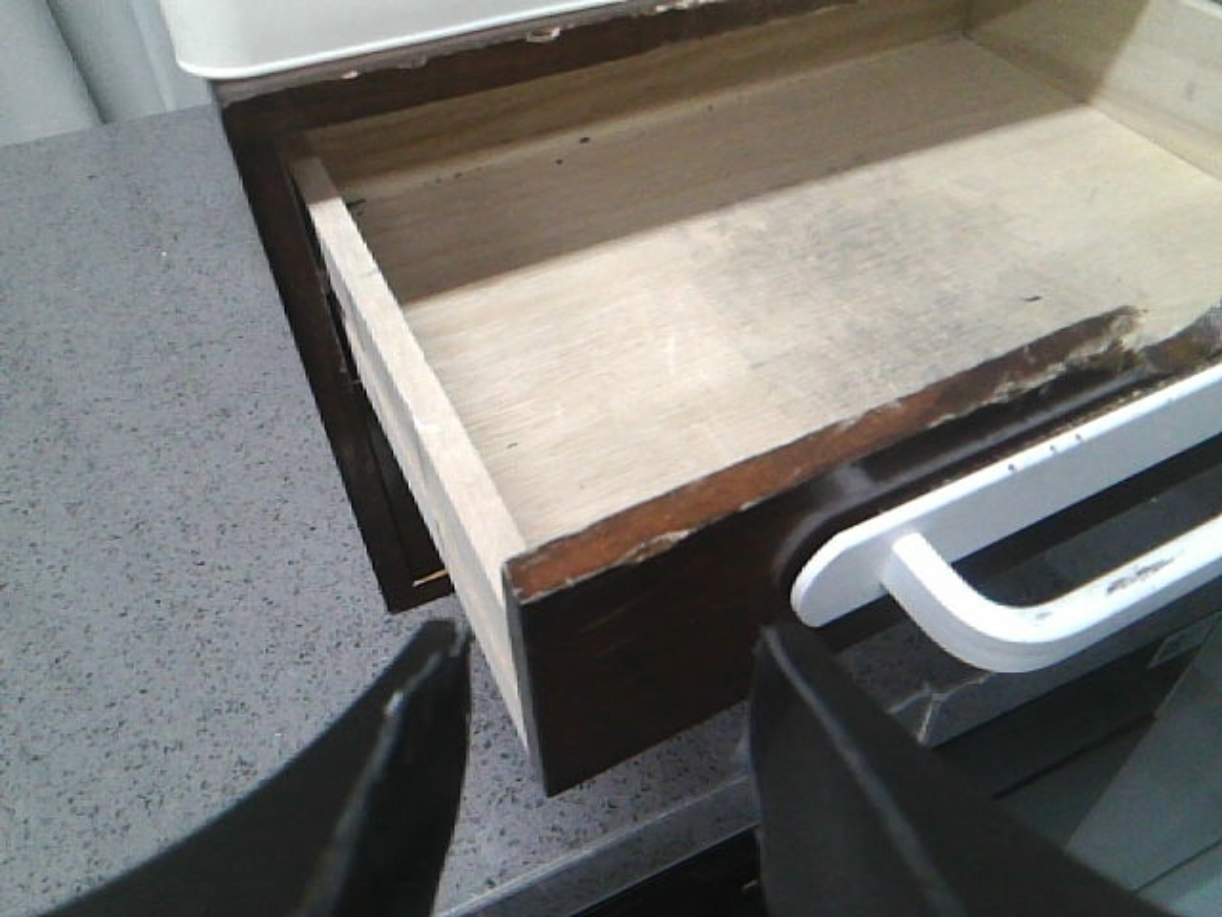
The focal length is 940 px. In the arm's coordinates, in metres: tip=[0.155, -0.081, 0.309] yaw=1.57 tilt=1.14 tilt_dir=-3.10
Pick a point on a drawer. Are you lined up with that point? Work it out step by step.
Drawer: pixel (652, 287)
Where the gripper would land, going straight down: below the image
Gap right in the image ≈ 0.009 m
Gap up in the image ≈ 0.204 m
Image right, in the arm's axes = (cos(yaw), sin(yaw)) = (cos(1.57), sin(1.57)) = (0.001, 1.000)
Image up, in the arm's axes = (-sin(yaw), cos(yaw)) = (-1.000, 0.001)
Move = gap right × image right + gap up × image up = 0.009 × (0.001, 1.000) + 0.204 × (-1.000, 0.001) = (-0.204, 0.009) m
Goal = tip + move = (0.155, -0.081) + (-0.204, 0.009) = (-0.049, -0.072) m
Length of the move = √((-0.204)² + 0.009²) = 0.204 m
Lined up (within 0.02 m)? 0.204 ≥ 0.02, so no
